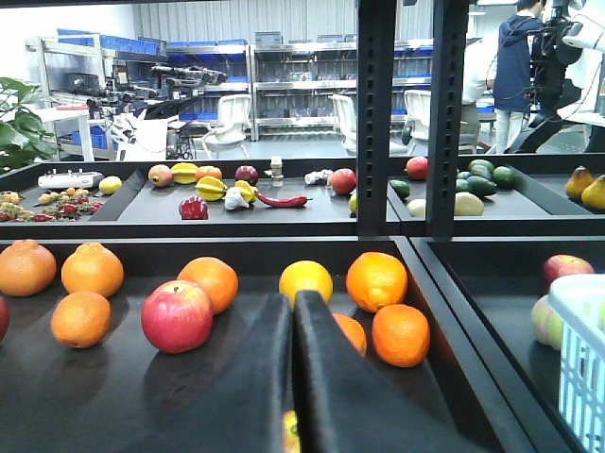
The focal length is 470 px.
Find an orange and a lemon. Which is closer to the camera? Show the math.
Orange: pixel (28, 264), depth: about 79.9 cm
Lemon: pixel (305, 274), depth: about 70.2 cm
Compare the depths: 70.2 < 79.9
Answer: lemon
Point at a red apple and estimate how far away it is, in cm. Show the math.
Position in the image: (177, 310)
Edges: (143, 327), (211, 304)
Size in the image = sqrt((211 - 143)^2 + (327 - 304)^2) = 72 px
Actual size: about 9.1 cm
Depth = focal length * actual size / size in the image = 470 * 9.1 / 72 = 59.4 cm
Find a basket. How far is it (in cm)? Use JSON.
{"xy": [577, 296], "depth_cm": 48.0}
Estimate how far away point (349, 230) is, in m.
0.956
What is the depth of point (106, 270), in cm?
77.7
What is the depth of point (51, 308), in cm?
78.0
